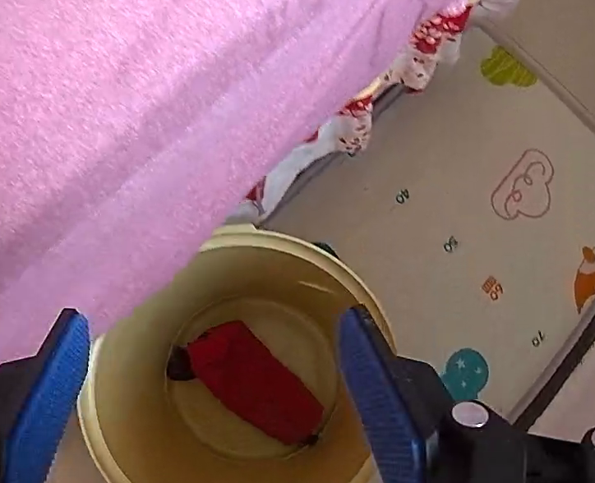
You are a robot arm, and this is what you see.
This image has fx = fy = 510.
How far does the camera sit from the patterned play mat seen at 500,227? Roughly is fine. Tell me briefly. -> 0.73 m.
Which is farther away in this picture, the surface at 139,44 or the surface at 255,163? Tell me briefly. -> the surface at 255,163
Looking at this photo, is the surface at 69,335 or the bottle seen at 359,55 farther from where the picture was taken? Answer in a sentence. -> I can't see the bottle here.
